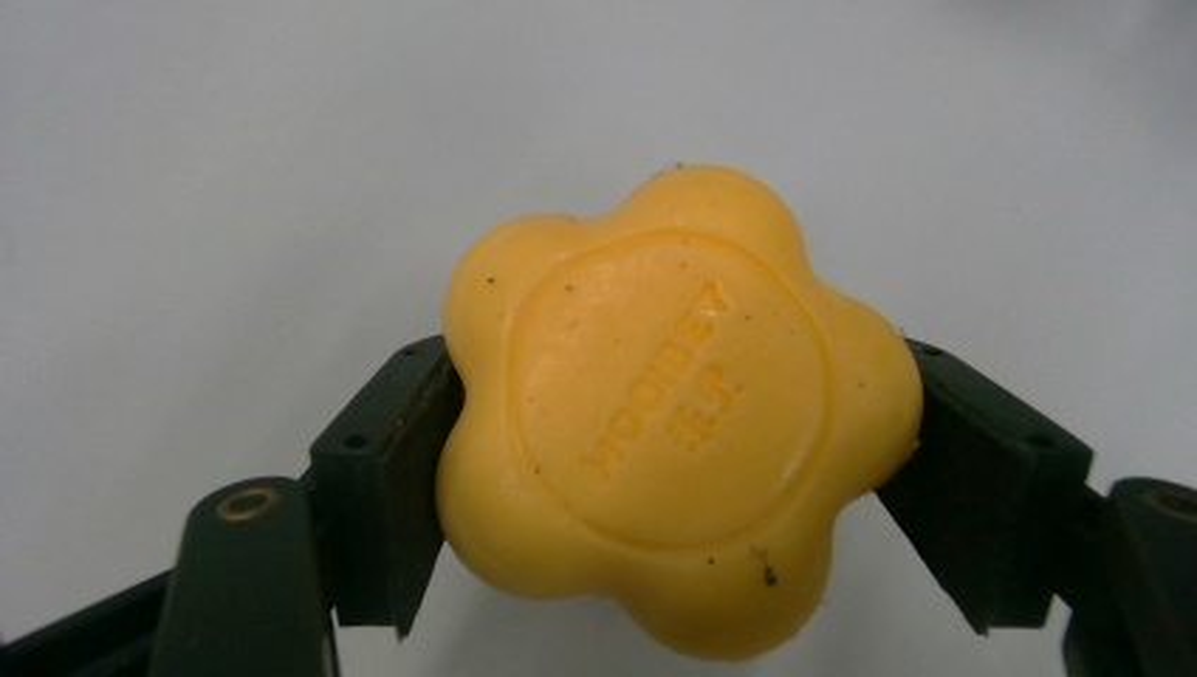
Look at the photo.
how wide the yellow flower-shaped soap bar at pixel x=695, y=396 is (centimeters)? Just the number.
5.7
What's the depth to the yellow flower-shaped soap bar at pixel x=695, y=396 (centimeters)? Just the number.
6.8
